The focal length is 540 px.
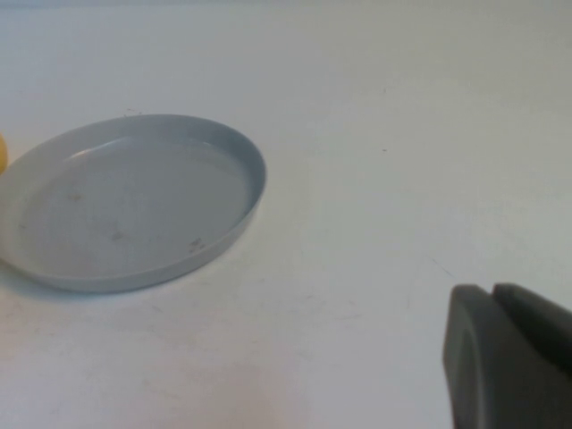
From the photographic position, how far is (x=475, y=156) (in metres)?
0.395

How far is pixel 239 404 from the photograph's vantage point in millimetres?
253

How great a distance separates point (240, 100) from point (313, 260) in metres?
0.206

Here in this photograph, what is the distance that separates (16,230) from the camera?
0.343m

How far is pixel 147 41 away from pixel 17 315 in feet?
1.206

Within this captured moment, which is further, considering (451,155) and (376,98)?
(376,98)

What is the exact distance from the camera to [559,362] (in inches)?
3.52

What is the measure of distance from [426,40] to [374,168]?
0.234 metres

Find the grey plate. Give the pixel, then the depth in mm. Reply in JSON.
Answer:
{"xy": [133, 202], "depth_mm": 363}

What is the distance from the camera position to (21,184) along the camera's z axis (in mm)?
370

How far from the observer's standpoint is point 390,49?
21.27 inches

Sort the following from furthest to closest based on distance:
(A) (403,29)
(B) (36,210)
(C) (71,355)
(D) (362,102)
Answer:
(A) (403,29) → (D) (362,102) → (B) (36,210) → (C) (71,355)

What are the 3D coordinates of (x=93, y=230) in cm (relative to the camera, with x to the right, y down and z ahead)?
(-12.1, 0.3, 34.5)

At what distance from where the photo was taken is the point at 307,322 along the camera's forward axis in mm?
288

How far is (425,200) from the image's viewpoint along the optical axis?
0.360 metres

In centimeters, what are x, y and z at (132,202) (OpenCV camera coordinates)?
(-10.1, -1.6, 36.3)

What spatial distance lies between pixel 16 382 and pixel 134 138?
20.4 cm

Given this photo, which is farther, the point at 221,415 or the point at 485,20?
the point at 485,20
